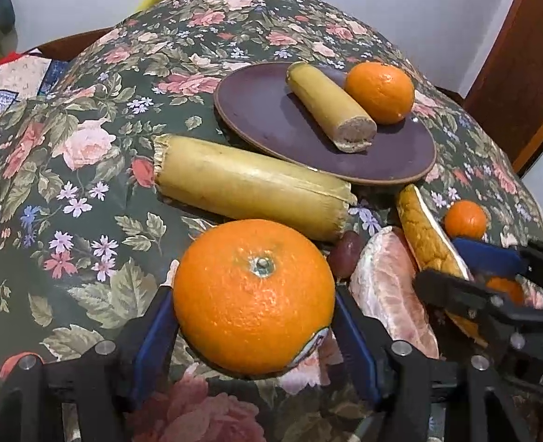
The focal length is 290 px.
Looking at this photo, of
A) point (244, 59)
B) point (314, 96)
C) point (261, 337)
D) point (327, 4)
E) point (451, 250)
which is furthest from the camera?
point (327, 4)

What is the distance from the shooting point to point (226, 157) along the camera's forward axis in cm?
14.2

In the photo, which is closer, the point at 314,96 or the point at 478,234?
the point at 478,234

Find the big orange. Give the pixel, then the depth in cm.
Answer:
(254,298), 8.7 cm

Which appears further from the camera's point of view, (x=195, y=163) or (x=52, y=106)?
(x=52, y=106)

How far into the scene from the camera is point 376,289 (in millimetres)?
124

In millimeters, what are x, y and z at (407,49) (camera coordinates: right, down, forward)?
(907, -1107, 1478)

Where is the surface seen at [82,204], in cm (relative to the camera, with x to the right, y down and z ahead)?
(-10.2, -0.9, 13.2)

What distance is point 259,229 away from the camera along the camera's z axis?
4.18 inches

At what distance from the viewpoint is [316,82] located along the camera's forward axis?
0.216 metres

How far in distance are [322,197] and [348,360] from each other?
8.1 cm

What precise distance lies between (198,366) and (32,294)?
0.083 meters

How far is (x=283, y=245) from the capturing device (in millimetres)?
101

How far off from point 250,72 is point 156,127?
11.9cm

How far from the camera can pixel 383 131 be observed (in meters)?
0.242

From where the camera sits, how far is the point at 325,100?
200 mm

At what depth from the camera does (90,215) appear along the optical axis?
0.130m

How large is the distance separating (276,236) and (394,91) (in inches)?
7.49
